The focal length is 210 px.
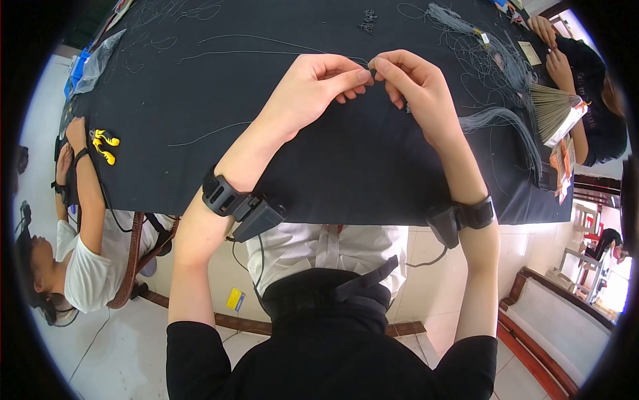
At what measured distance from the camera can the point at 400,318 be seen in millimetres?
1006

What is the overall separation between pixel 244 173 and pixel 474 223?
0.264 meters

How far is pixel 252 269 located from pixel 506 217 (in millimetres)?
556

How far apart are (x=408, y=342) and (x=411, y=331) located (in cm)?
7.5

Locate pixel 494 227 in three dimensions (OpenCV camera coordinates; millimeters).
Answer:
(224, 28, 202)

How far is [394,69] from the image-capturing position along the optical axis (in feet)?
0.502

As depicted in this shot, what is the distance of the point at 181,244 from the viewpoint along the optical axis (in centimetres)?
19.5

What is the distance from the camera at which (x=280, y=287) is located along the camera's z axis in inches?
15.89

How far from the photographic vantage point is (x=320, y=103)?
6.35 inches

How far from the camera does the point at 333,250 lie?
0.437 m

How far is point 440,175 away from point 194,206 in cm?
30.0

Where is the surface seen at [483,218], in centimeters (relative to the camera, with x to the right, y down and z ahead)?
(18.9, 1.5, 19.1)

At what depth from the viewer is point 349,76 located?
0.161 metres

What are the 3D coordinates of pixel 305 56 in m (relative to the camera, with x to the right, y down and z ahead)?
(-0.018, -0.137, 0.150)

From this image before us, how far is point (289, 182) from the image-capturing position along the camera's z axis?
239 mm

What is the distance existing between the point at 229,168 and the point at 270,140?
4.7 cm

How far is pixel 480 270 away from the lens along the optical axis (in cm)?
21.1

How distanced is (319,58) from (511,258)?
1.445 metres
